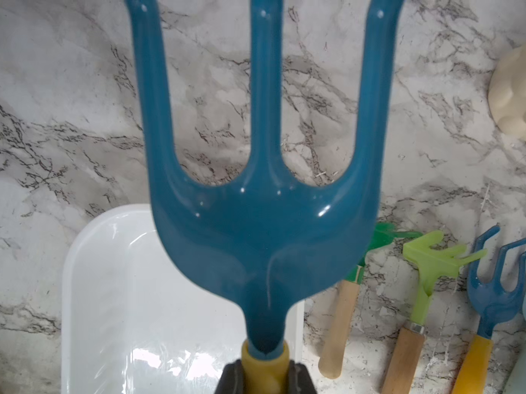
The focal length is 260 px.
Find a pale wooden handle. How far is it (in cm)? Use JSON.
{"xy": [348, 290], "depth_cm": 25.0}
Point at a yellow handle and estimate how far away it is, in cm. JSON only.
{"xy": [467, 393], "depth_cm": 27.9}
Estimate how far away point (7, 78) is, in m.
0.207
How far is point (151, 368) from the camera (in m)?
0.241
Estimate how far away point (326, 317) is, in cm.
26.8
